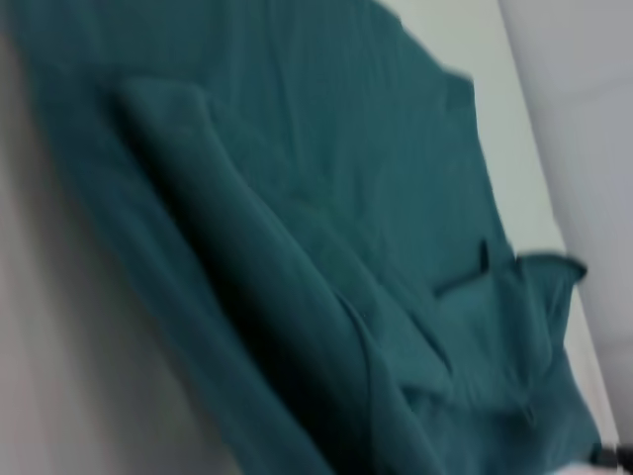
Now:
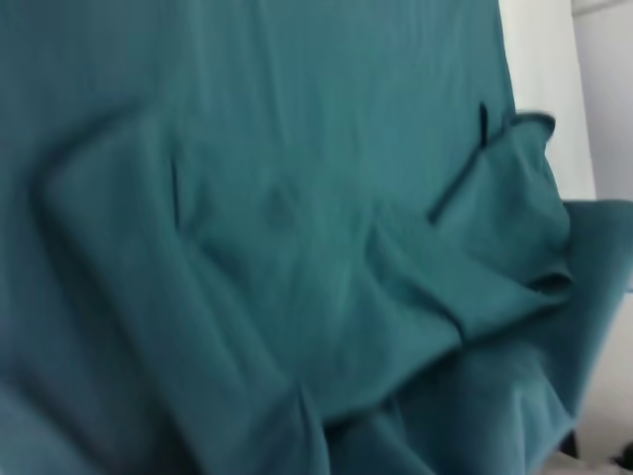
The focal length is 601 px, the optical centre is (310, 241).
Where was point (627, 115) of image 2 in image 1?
out of view
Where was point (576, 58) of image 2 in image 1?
[602, 388]
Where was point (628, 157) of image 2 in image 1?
out of view
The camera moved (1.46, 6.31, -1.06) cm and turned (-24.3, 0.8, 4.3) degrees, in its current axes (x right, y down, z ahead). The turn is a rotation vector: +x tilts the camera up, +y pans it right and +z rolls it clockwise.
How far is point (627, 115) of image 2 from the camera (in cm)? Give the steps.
In image 1: out of view, so can't triangulate
Estimated depth: about 81.4 cm
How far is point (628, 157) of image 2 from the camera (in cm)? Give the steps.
In image 1: out of view, so can't triangulate
Estimated depth: about 82.6 cm
